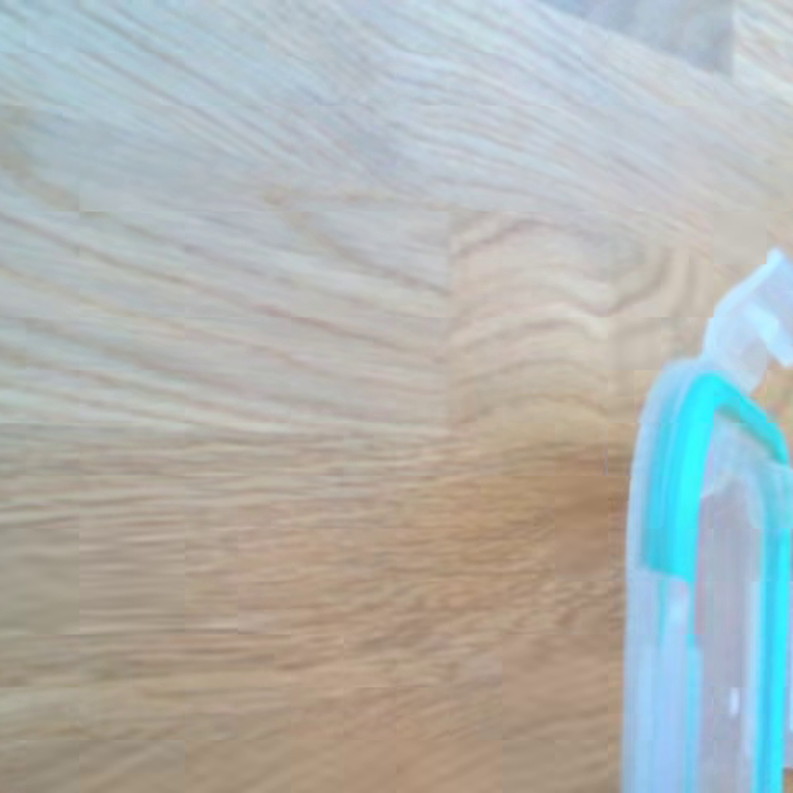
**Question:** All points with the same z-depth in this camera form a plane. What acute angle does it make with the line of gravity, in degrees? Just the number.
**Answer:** 54

